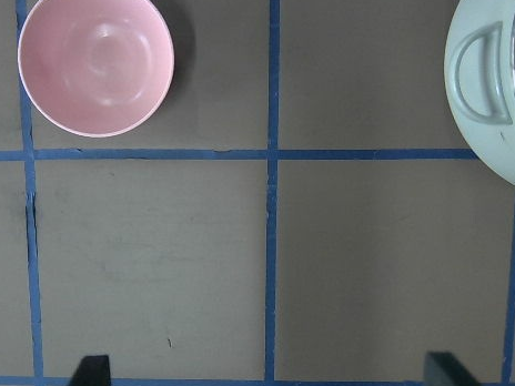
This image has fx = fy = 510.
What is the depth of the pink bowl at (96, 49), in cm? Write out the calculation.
Real size ≈ 13.4 cm
Edges: (26, 91), (164, 22)
Size in pixels = √((164 − 26)² + (91 − 22)²) = 154 px
Distance from the camera = focal length × real size ÷ size in pixels = 510 × 13.4 ÷ 154 = 44.4 cm
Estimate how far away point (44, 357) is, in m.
0.533
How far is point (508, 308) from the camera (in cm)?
50.8
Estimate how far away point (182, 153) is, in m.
0.501
